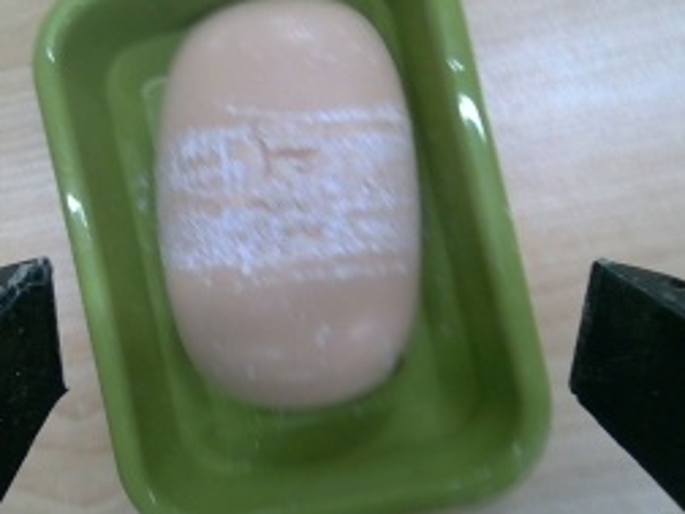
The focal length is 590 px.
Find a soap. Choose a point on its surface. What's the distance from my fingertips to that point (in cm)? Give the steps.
Where the fingertips would meet: at (306, 316), depth ≈ 11.4 cm
Soap: at (289, 202), depth ≈ 11.8 cm
Ahead = object depth - fingertip depth = 11.8 - 11.4 = 0.4 cm
Right of the fingertips ≈ -0.3 cm
Down from the fingertips ≈ -2.2 cm
Total distance = √(ahead² + right² + down²) = √(0.4² + (-0.3)² + (-2.2)²) = 2.3 cm
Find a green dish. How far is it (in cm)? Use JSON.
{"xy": [501, 346], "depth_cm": 12.2}
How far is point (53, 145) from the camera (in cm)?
13.1
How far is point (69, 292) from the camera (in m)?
0.167
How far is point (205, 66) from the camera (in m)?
0.125
